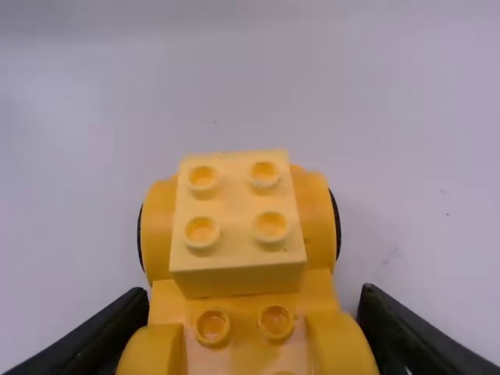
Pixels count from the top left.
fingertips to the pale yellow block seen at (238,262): left: 3 millimeters, up: 27 millimeters and back: 14 millimeters
